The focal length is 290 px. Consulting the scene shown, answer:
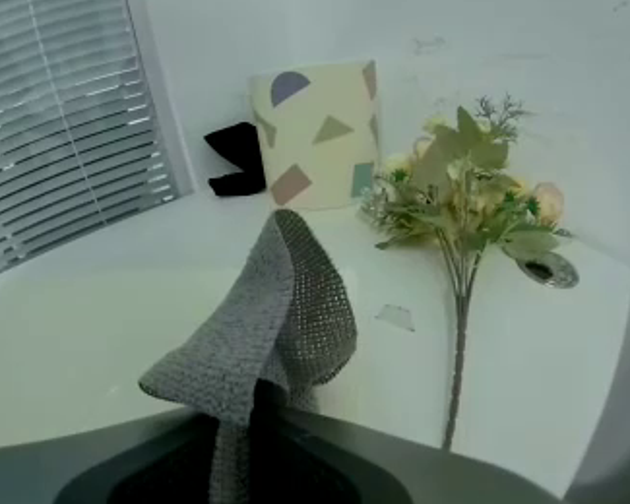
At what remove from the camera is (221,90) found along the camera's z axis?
0.476m

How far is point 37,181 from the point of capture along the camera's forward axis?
354mm

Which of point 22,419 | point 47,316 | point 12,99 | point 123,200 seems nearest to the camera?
point 22,419

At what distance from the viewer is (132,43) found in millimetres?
369

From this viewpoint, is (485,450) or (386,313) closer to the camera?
(485,450)

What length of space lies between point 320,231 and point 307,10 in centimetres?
43.8

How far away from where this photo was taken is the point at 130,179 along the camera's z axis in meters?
0.467

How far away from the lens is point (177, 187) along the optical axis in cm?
50.0

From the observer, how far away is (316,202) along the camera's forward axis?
1.310 ft

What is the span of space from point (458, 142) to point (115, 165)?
52.3 centimetres

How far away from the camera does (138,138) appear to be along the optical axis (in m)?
0.449

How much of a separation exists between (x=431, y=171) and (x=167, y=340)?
0.278 meters

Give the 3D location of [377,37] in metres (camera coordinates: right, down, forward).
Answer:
(0.109, -0.327, 0.407)

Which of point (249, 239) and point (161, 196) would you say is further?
point (161, 196)

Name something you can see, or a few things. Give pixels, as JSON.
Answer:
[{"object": "grey knitted cloth", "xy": [276, 313]}]

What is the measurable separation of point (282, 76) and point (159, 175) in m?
0.322

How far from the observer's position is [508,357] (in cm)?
19.0

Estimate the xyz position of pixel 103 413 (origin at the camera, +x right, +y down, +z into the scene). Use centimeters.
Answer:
(-14.4, 11.7, 15.4)
